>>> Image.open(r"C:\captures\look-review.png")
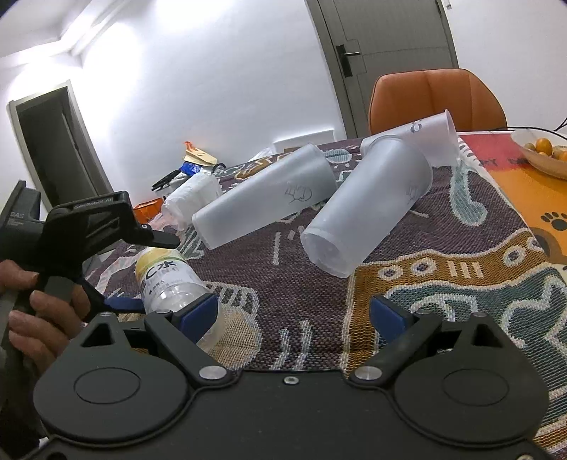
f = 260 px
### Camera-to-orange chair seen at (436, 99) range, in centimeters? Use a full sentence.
From the lens, the orange chair seen at (436, 99) is about 68.8 centimeters away.

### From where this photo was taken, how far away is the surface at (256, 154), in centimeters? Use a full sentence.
By my estimate, the surface at (256, 154) is 196.8 centimeters from the camera.

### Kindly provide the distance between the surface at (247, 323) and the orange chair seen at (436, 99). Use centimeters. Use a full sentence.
A string stretched from the surface at (247, 323) to the orange chair seen at (436, 99) would measure 87.1 centimeters.

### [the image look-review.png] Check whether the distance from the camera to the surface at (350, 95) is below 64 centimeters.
No.

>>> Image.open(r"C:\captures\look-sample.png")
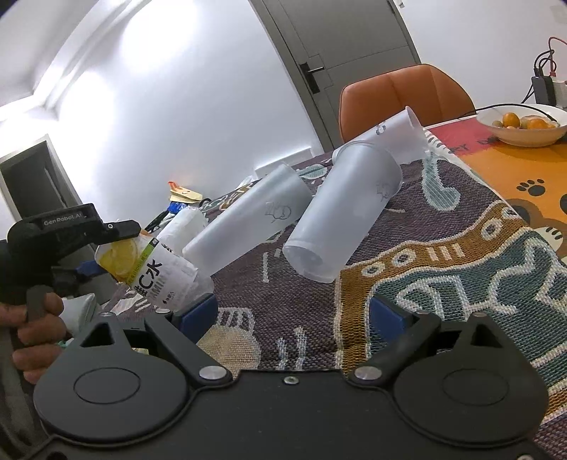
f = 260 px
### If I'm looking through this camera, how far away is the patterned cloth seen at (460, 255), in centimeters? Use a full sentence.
Along the camera's viewing axis, the patterned cloth seen at (460, 255) is 18.6 centimeters out.

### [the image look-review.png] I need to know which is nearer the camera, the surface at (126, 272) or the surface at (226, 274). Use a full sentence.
Between the surface at (126, 272) and the surface at (226, 274), the one closer to the camera is the surface at (226, 274).

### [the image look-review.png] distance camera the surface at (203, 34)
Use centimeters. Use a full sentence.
The estimated depth of the surface at (203, 34) from the camera is 147.1 centimeters.

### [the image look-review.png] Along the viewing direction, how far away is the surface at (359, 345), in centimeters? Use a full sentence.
The surface at (359, 345) appears at a camera distance of 16.3 centimeters.

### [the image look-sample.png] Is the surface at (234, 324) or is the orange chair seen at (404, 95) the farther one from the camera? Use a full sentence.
Ranking the surface at (234, 324) and the orange chair seen at (404, 95) by depth, the farther comes out as the orange chair seen at (404, 95).

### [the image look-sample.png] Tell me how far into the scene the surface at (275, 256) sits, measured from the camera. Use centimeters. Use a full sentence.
Along the camera's viewing axis, the surface at (275, 256) is 32.4 centimeters out.

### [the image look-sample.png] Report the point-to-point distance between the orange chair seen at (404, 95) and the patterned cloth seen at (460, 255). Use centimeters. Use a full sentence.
Measured point to point, the orange chair seen at (404, 95) and the patterned cloth seen at (460, 255) are 77.8 centimeters apart.

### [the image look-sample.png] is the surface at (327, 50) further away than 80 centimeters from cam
Yes.

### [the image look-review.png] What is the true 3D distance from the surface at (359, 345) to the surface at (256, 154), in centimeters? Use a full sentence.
From the surface at (359, 345) to the surface at (256, 154) it is 195.9 centimeters.

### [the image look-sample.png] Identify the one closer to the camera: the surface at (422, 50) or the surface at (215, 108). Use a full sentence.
From the camera's viewpoint, the closer of the surface at (422, 50) and the surface at (215, 108) is the surface at (422, 50).

